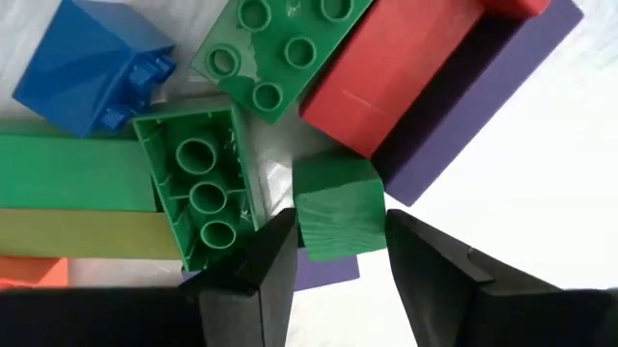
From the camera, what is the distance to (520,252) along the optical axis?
0.521 feet

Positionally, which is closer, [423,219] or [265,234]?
[265,234]

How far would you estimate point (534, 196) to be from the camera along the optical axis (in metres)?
0.144

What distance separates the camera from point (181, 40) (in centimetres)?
10.7

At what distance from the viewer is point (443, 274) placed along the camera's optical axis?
0.224ft

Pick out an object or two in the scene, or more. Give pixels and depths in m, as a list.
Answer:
- red bar (386, 72): 0.099 m
- small green block (338, 217): 0.104 m
- blue block (87, 63): 0.079 m
- purple bar (483, 97): 0.097 m

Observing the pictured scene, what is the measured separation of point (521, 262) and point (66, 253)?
0.698 ft

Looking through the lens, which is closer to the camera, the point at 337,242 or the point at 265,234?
the point at 265,234

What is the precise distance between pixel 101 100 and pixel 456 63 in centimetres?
10.9

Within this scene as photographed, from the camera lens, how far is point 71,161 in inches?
4.21

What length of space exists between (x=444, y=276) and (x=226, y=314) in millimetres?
48

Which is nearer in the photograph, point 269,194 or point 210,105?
point 210,105

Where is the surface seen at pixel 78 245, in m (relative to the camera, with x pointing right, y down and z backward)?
(-0.090, 0.028, -0.122)

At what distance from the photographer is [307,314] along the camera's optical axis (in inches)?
6.65

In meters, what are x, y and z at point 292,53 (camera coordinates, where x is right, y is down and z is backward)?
(-0.005, -0.035, -0.092)

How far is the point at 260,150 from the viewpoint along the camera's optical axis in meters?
0.126

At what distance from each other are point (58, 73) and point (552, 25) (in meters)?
0.136

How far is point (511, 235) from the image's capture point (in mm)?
154
